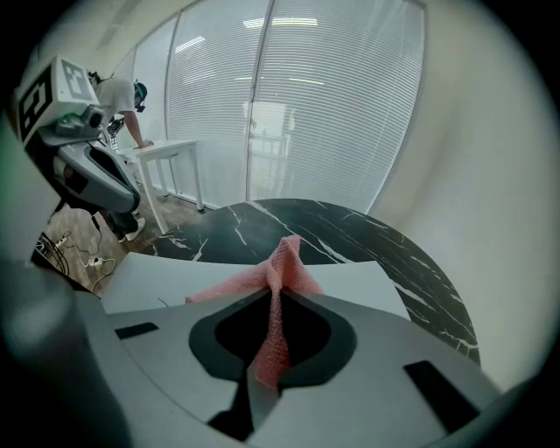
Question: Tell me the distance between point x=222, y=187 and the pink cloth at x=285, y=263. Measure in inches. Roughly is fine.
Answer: 53 inches

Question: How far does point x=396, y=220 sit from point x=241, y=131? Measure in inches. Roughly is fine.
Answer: 57 inches

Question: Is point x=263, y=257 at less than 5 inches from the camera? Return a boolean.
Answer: false

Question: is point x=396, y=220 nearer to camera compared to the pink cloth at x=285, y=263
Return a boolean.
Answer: false

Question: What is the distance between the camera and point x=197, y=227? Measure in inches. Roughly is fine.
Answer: 9 inches

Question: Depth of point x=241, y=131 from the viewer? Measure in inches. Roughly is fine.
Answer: 36 inches

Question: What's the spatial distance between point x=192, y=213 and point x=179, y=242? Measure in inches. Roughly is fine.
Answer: 55 inches

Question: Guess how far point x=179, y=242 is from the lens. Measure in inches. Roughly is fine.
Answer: 8 inches

